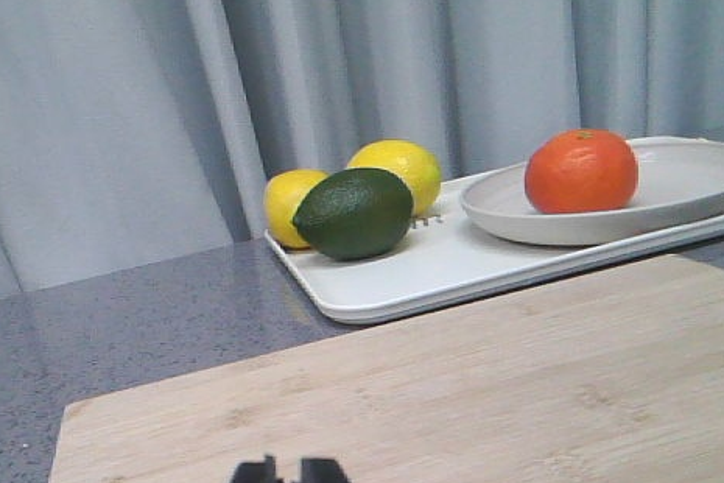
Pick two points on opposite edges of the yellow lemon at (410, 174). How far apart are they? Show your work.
Physical size ≈ 6.8 cm
Edge pixels: (369, 144), (437, 194)
Size in pixels = √((437 - 369)² + (194 - 144)²) = 84 px
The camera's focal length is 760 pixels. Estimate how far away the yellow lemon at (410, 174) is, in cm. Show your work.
Depth = focal length · physical size / size in pixels = 760 · 6.8 / 84 = 61.5 cm
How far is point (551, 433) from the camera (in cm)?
27.0
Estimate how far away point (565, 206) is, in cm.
50.8
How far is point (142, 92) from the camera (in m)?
0.631
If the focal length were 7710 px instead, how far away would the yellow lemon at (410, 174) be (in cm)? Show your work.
Depth = focal length · physical size / size in pixels = 7710 · 6.8 / 84 = 624.1 cm
